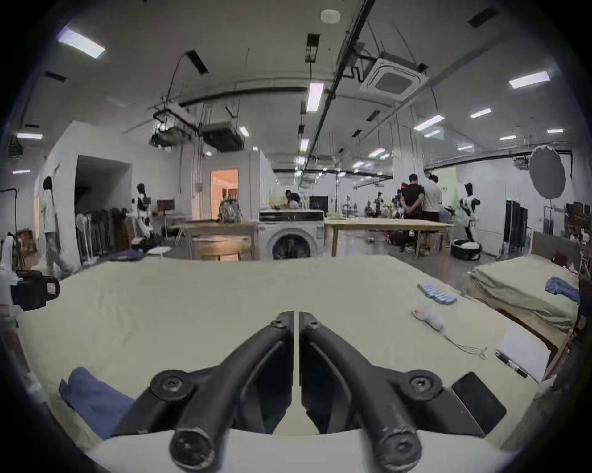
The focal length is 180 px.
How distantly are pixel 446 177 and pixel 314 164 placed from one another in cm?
668.1

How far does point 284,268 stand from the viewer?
92.1 cm

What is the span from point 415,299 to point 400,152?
6957 mm

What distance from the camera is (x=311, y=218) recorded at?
1538 millimetres

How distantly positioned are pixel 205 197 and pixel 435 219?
286.58 inches

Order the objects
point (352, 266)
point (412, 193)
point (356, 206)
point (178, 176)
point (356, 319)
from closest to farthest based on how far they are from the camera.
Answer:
point (356, 319)
point (352, 266)
point (412, 193)
point (178, 176)
point (356, 206)

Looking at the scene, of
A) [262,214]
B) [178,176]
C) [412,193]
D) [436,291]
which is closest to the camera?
[436,291]

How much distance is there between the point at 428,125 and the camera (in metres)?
3.357

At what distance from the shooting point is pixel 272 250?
1585 millimetres

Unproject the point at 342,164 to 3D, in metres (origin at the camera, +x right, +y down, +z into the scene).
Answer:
(2.465, -3.844, 8.660)

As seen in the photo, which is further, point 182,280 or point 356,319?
point 182,280

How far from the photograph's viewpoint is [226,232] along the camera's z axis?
164.9 cm

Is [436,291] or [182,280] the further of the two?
[182,280]

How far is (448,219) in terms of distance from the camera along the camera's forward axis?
9.032 feet

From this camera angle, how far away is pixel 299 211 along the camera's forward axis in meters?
1.529

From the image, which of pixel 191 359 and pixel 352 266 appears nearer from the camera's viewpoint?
pixel 191 359

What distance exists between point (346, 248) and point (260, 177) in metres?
4.232

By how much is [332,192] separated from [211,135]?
6145 mm

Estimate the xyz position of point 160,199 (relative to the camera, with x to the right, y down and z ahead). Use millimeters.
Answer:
(-4504, -1240, 4642)

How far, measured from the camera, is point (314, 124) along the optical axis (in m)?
7.731

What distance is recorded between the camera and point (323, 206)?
8.278 metres

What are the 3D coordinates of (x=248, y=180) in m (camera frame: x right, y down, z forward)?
(-1.757, -2.097, 6.212)

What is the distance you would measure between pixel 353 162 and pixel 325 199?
2.682m
